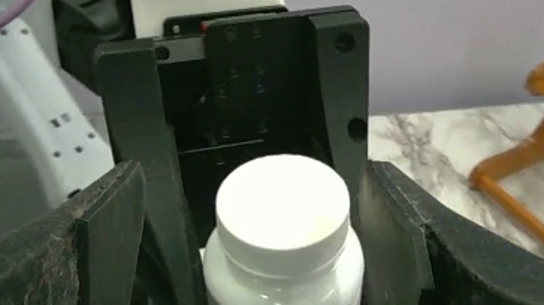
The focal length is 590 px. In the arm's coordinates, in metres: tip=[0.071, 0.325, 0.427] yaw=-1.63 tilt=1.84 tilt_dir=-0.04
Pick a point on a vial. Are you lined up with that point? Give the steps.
Vial: pixel (284, 253)
Going straight down, the gripper lands at: (247, 230)
Error right in the picture ≈ 0.009 m
Error up in the picture ≈ -0.007 m
Picture right, in the arm's axes = (cos(yaw), sin(yaw)) = (cos(-1.63), sin(-1.63)) = (-0.059, -0.998)
Picture up, in the arm's axes = (-sin(yaw), cos(yaw)) = (0.998, -0.059)
Move = error right · picture right + error up · picture up = 0.009 · (-0.059, -0.998) + (-0.007) · (0.998, -0.059) = (-0.008, -0.009) m
Goal = tip + move = (0.071, 0.325) + (-0.008, -0.009) = (0.063, 0.316) m
Length of the move = √((-0.008)² + (-0.009)²) = 0.012 m
Lined up (within 0.02 m)? 0.012 < 0.02, so yes
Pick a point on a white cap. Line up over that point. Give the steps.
White cap: pixel (281, 204)
Going straight down, the gripper lands at: (247, 230)
Error right in the picture ≈ 0.009 m
Error up in the picture ≈ 0.010 m
Picture right, in the arm's axes = (cos(yaw), sin(yaw)) = (cos(-1.63), sin(-1.63)) = (-0.059, -0.998)
Picture up, in the arm's axes = (-sin(yaw), cos(yaw)) = (0.998, -0.059)
Move = error right · picture right + error up · picture up = 0.009 · (-0.059, -0.998) + 0.010 · (0.998, -0.059) = (0.009, -0.010) m
Goal = tip + move = (0.071, 0.325) + (0.009, -0.010) = (0.080, 0.315) m
Length of the move = √(0.009² + (-0.010)²) = 0.013 m
Lined up already (within 0.02 m)? 0.013 < 0.02, so yes
